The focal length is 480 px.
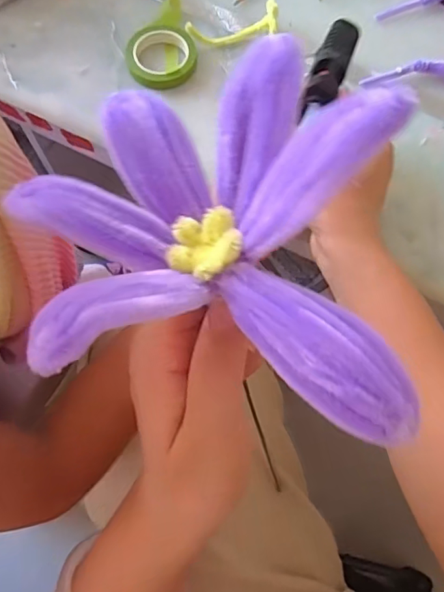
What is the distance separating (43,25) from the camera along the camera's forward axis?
1.491 feet

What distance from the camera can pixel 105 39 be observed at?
1.479 feet

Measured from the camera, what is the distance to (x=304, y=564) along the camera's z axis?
16.01 inches

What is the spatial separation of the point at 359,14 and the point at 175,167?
0.404 metres

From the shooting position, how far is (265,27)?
446mm

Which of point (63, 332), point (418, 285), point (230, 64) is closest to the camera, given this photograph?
point (63, 332)

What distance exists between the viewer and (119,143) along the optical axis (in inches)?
6.95

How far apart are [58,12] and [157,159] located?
15.16 inches

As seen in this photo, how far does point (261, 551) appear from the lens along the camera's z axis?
14.75 inches

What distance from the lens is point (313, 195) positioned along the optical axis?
0.136 meters

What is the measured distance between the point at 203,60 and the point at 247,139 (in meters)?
0.323

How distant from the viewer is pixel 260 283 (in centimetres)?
16.0

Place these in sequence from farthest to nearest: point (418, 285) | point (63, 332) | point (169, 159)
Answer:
point (418, 285)
point (169, 159)
point (63, 332)

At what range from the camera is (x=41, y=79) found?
1.431ft

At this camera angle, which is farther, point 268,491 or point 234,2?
point 234,2

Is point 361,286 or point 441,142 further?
point 441,142

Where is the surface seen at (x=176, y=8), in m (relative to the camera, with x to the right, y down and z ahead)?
(-0.043, -0.275, 0.457)

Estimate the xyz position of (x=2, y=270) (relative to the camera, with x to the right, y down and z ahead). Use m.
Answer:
(-0.094, -0.011, 0.208)

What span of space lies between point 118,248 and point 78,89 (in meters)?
0.335

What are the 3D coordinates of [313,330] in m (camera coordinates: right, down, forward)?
(0.028, 0.011, 0.150)

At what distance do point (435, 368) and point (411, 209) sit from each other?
0.554 ft

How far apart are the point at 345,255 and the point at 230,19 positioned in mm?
300
